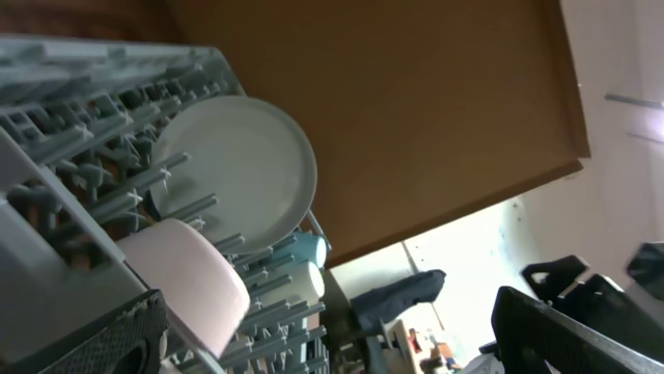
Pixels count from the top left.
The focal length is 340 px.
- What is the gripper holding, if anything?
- Nothing that can be seen
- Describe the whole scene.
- A tilted view shows a grey dish rack with upright prongs, holding a round pale plate, a pinkish cup and other dishes. A large brown surface rises behind it. Further back are pale walls, a dark cloth-like item and some clutter, with black gripper parts along the bottom edge.
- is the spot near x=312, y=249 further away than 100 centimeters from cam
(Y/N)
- N.
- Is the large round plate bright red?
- No, it's pale
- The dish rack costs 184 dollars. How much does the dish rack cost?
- The dish rack costs 184 dollars.
